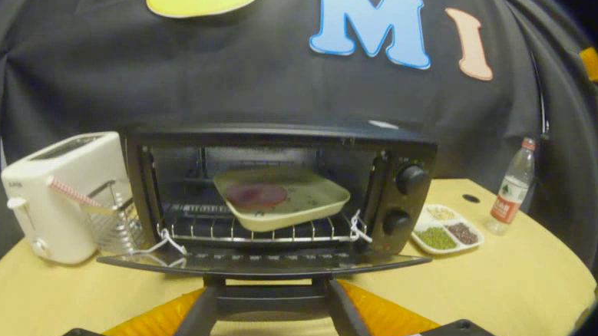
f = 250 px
Q: Please tell me the depth of the surface at column 454, row 165 as seen from the camera. Report lengths in millimeters.
A: The surface at column 454, row 165 sits 682 millimetres from the camera.
Q: the depth at the surface at column 404, row 330? Report lengths in millimeters.
A: Looking through the camera, the surface at column 404, row 330 is about 76 millimetres away.
Q: Quick one: depth of the surface at column 467, row 186? Report lengths in millimeters.
A: Along the camera's viewing axis, the surface at column 467, row 186 is 640 millimetres out.
